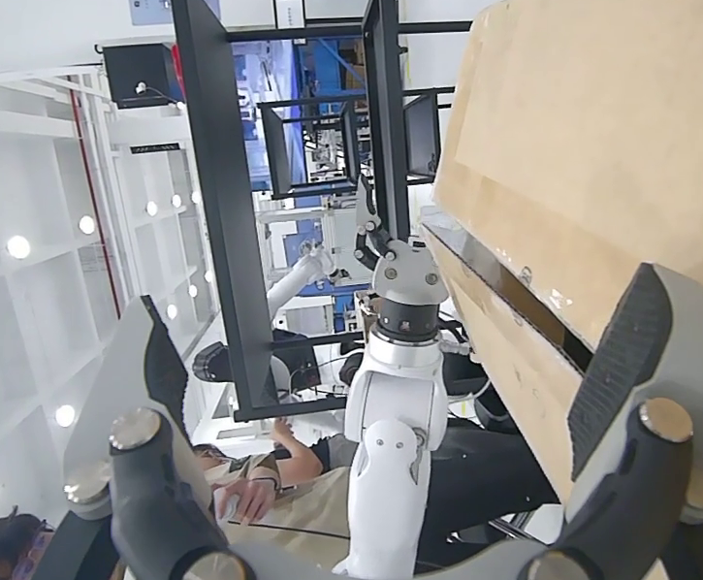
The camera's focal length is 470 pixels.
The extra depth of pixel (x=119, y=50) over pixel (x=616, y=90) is three hundred thirty-eight centimetres.
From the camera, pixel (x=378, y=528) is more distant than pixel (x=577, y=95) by thirty-two centimetres.
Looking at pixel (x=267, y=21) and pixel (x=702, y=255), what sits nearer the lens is pixel (x=702, y=255).
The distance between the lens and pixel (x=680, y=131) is ten centimetres.
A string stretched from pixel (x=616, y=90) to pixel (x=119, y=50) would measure four hundred seventeen centimetres.
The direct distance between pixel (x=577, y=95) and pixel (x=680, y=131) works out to five centimetres.
